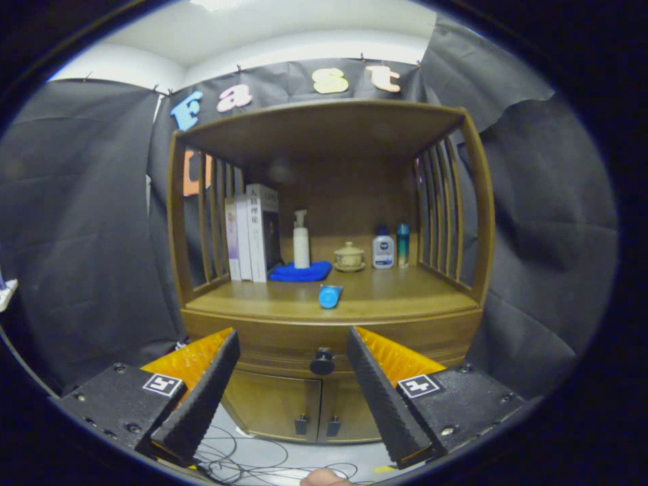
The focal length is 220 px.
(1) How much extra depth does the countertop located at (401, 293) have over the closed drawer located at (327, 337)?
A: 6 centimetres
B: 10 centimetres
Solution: B: 10 centimetres
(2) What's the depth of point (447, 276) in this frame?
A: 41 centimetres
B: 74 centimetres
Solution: A: 41 centimetres
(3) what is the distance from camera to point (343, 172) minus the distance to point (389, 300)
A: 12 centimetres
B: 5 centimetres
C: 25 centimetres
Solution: C: 25 centimetres
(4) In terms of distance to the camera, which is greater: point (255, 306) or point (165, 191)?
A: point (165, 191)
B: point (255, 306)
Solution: A: point (165, 191)
